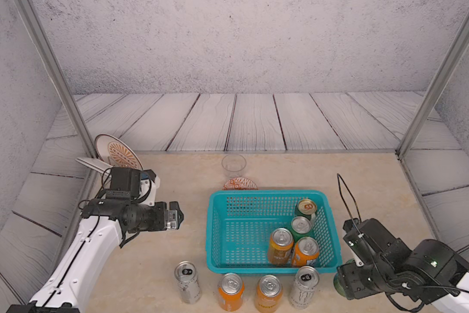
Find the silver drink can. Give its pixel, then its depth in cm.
(186, 272), 77.9 cm
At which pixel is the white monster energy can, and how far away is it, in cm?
(304, 286), 75.7 cm
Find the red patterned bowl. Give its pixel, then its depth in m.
(236, 183), 1.091 m
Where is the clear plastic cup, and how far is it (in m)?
(233, 165), 1.153 m
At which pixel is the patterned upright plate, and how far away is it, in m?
(110, 150), 1.059 m
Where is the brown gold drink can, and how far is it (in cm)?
(306, 207), 93.4 cm
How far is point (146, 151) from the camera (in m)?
1.276
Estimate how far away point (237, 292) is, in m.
0.781
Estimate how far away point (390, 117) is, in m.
1.151
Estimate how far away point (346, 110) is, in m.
1.130
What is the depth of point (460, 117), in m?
0.964
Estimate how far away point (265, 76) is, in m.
1.032
